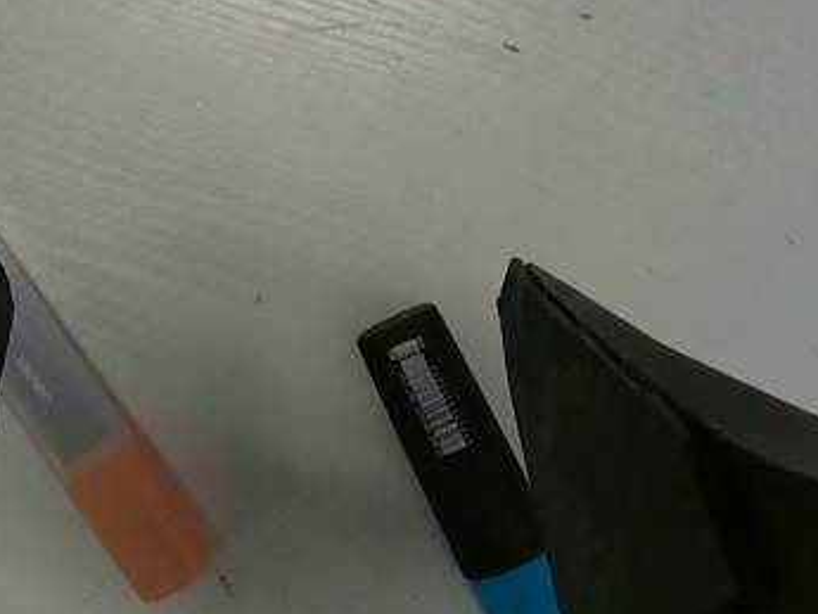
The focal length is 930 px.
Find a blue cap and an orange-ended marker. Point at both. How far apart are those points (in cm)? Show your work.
Blue cap: at (520, 608), depth ≈ 25.0 cm
Orange-ended marker: at (114, 475), depth ≈ 24.8 cm
Offset across the image ≈ 11.5 cm
Depth offset = 25.0 - 24.8 = 0.2 cm
Total distance = √(offset across the image² + depth offset²) = √(11.5² + 0.2²) = 11.5 cm
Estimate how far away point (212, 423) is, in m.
0.263
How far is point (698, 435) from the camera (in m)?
0.082
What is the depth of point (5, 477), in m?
0.265
